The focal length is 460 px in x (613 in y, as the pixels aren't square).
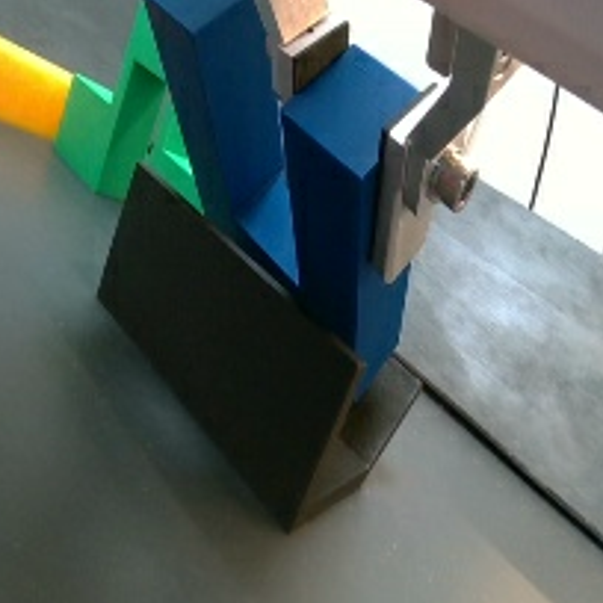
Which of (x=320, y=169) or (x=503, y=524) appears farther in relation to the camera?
(x=503, y=524)

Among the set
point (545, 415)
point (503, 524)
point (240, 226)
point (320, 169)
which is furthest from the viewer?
point (545, 415)

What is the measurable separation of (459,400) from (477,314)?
6.7cm

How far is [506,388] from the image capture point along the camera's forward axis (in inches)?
13.78

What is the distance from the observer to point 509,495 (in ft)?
0.93

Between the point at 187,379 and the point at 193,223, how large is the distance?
4.4 cm

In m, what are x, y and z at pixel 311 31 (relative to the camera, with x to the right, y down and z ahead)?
(0.003, -0.057, 0.130)

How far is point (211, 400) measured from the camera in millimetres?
169

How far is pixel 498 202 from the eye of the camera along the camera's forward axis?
17.84 inches

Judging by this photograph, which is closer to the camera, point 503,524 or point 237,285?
point 237,285

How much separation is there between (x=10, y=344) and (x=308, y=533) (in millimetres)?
107

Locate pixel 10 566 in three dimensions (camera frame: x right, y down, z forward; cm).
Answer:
(-6.0, 4.1, 9.7)

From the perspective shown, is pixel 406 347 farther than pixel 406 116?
Yes

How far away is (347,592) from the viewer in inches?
5.61

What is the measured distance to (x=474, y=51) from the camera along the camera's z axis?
0.304ft

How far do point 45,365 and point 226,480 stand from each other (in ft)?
0.21

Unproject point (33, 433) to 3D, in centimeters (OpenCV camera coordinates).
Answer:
(-7.3, 2.7, 12.8)

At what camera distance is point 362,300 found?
0.15m

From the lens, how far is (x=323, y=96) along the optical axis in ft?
0.42

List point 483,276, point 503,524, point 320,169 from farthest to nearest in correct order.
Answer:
point 483,276, point 503,524, point 320,169

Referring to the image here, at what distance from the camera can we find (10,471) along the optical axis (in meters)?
0.12

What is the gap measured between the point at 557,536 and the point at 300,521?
202 mm

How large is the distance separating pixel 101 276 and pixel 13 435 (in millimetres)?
88
